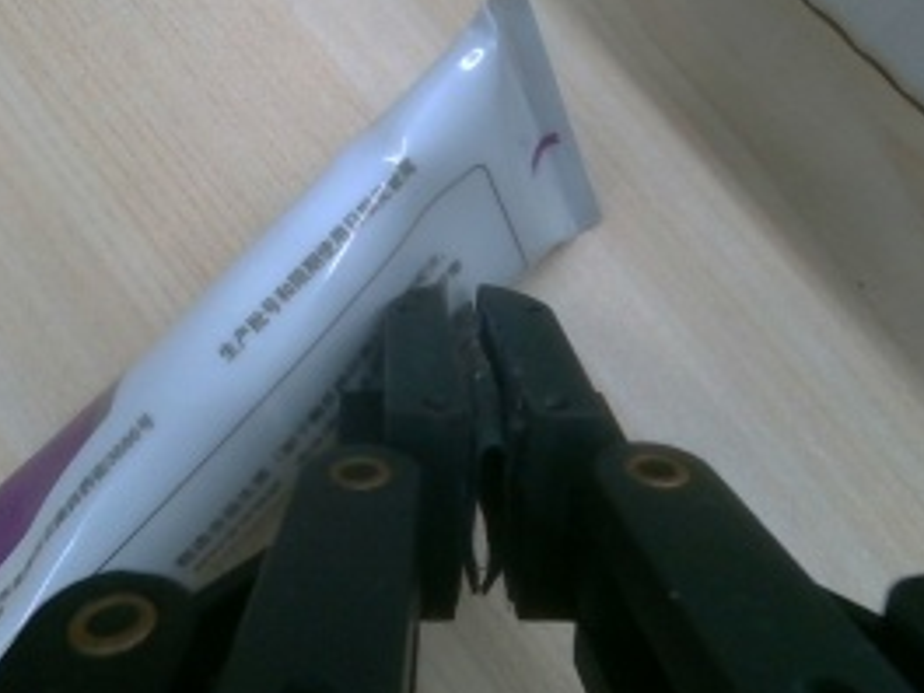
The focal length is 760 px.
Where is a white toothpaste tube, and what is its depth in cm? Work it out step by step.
Location: (449, 197)
Endpoints: (141, 364), (273, 503)
Size in pixels = sqrt((273 - 141)^2 + (503 - 364)^2) = 192 px
True size: about 2.3 cm
Distance from the camera = focal length * true size / size in pixels = 760 * 2.3 / 192 = 9.1 cm
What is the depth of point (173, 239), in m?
0.13
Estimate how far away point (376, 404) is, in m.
0.08
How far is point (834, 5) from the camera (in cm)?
13.2
